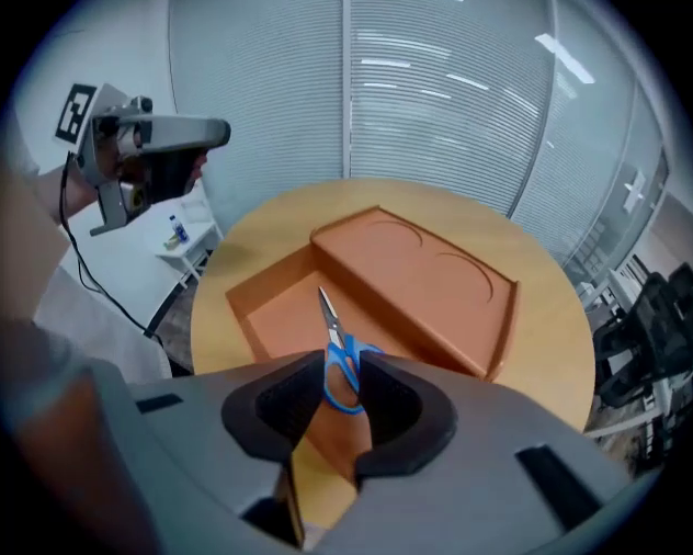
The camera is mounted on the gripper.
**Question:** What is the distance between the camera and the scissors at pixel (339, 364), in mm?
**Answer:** 161 mm

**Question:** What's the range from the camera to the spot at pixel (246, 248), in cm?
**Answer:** 31.5 cm

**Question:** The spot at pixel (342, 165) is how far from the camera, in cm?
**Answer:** 78.5 cm

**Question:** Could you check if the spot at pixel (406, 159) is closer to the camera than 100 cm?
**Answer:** yes

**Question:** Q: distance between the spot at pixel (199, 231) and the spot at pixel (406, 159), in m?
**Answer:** 1.418 m

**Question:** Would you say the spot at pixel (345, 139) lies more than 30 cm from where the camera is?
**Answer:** yes

